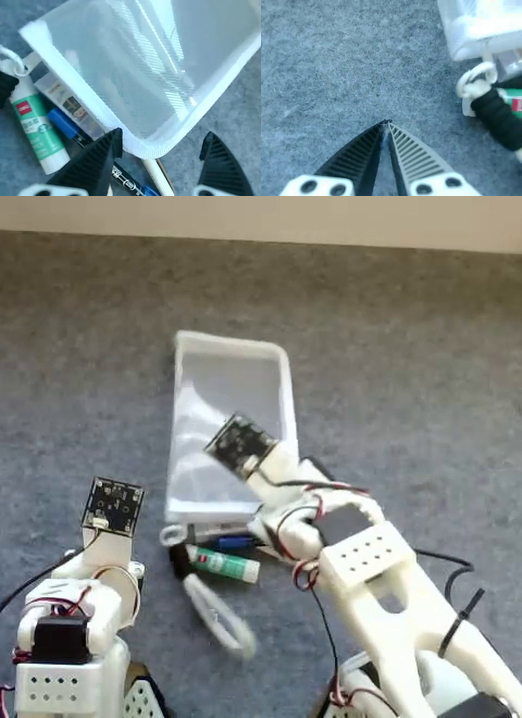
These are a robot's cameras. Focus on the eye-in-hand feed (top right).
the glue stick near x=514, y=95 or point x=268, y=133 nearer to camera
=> glue stick near x=514, y=95
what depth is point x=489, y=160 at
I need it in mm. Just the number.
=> 123
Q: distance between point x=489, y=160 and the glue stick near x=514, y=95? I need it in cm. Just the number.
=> 4.6
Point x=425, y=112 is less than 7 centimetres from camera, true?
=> no
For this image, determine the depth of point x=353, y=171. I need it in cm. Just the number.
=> 7.8
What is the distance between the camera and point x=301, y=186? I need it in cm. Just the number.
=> 6.6
